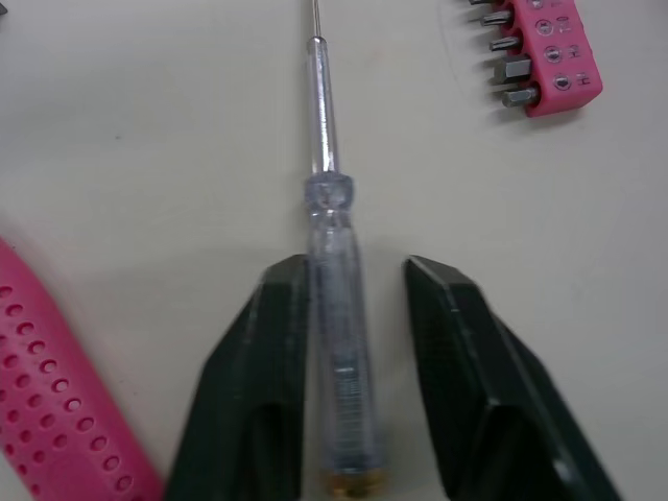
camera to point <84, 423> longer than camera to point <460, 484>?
Yes.

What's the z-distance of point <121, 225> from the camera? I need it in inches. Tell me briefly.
In camera coordinates, point <121, 225> has a depth of 4.1 inches.

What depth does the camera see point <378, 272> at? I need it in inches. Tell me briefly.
The estimated depth of point <378, 272> from the camera is 4.0 inches.

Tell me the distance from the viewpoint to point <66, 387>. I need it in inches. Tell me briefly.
The camera sees point <66, 387> at a depth of 3.5 inches.

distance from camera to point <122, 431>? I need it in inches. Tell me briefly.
Measured from the camera, point <122, 431> is 3.5 inches away.

